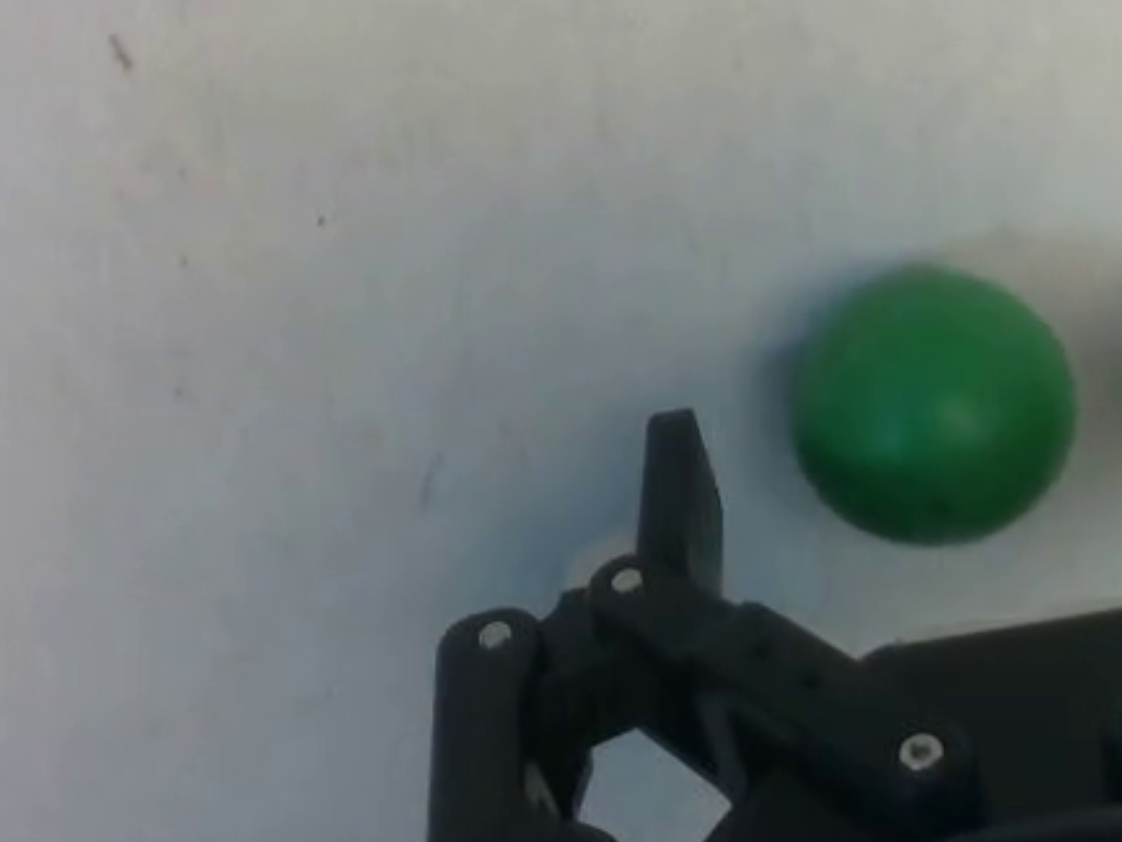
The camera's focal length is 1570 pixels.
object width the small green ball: 0.04m
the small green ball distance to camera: 0.23m
